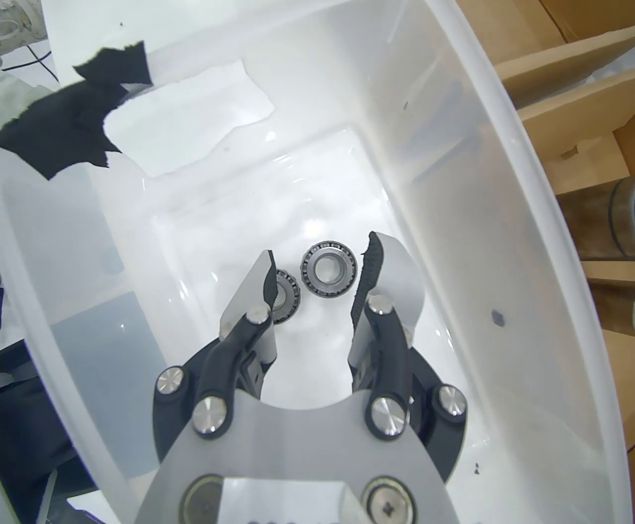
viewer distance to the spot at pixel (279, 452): 5.2 centimeters
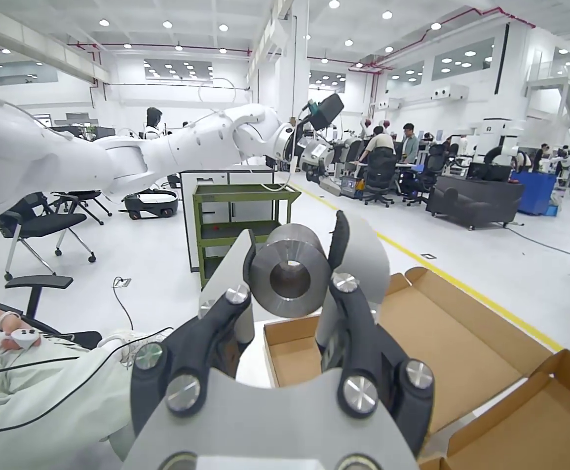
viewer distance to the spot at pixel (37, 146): 29.9 centimeters
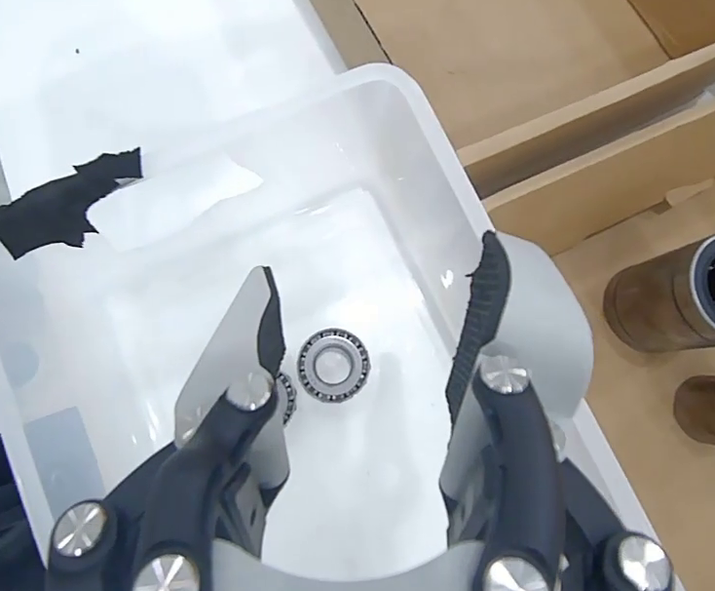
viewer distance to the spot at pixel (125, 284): 26.5 centimeters
